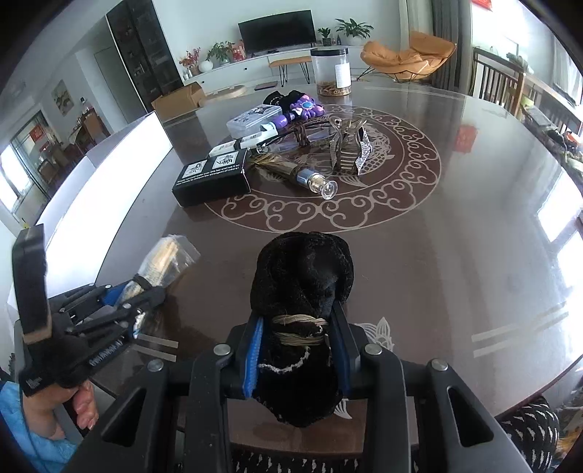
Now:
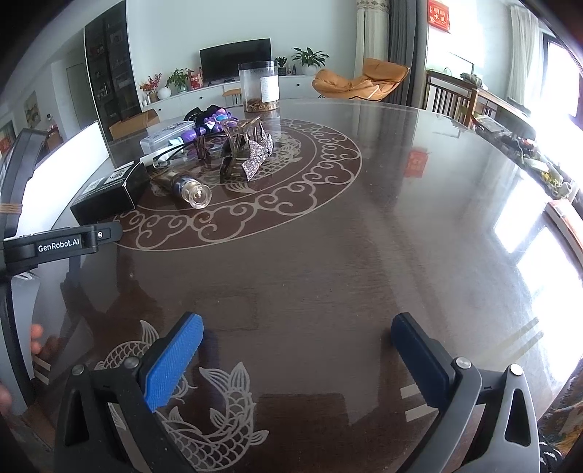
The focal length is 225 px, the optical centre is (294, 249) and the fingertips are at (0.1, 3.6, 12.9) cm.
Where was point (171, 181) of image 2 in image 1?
[291, 171]
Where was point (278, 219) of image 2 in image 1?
[392, 212]
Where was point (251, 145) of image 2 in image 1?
[361, 146]
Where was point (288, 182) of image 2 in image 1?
[390, 179]
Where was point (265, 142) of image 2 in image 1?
[365, 139]
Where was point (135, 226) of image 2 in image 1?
[259, 210]
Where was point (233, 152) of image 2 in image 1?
[339, 146]
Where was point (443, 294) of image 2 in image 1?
[485, 278]
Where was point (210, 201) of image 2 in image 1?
[335, 193]
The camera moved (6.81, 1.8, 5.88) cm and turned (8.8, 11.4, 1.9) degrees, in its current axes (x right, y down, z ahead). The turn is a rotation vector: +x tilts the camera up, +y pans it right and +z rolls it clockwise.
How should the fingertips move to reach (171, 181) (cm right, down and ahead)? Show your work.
In image 1: (291, 171)
Lens distortion: too large to triangulate
Depth ≈ 20.1 cm
Right of the camera ≈ -12.8 cm
Down from the camera ≈ -7.2 cm
Offset = (right, down, depth) − fingertips = (-12.8, -7.2, 20.1) − (0.1, 3.6, 12.9) = (-12.9, -10.8, 7.2) cm
Would closing now pinch that exact spot? no
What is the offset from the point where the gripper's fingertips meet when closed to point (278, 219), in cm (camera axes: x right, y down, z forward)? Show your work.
In image 1: (392, 212)
Lens distortion: too large to triangulate
Depth ≈ 17.6 cm
Right of the camera = (x − centre x) × depth / focal length = (278 − 294) × 17.6 / 225 = -1.3 cm
Down from the camera = (y − centre y) × depth / focal length = (219 − 249) × 17.6 / 225 = -2.3 cm
Offset = (right, down, depth) − fingertips = (-1.3, -2.3, 17.6) − (0.1, 3.6, 12.9) = (-1.4, -5.9, 4.7) cm
Would closing now pinch that exact spot? no
